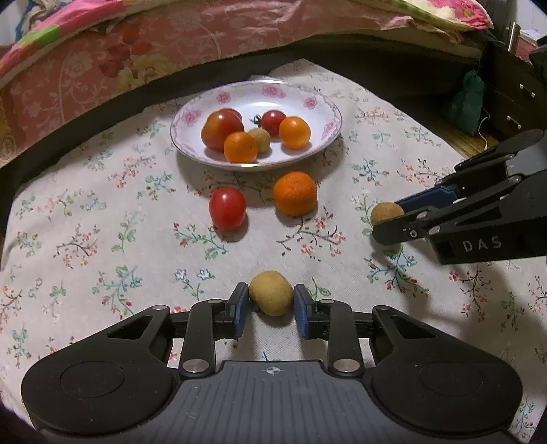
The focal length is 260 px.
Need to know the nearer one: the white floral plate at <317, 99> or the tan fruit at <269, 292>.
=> The tan fruit.
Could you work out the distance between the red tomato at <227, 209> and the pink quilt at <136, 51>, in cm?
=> Approx. 28.6 cm.
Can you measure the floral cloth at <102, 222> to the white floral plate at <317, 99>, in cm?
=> Approx. 27.7 cm.
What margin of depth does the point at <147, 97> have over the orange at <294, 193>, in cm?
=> Approx. 10.9 cm.
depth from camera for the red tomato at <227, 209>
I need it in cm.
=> Approx. 19.1 cm.
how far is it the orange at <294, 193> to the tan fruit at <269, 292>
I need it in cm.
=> Approx. 8.6 cm.
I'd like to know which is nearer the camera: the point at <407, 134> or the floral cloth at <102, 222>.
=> The floral cloth at <102, 222>.
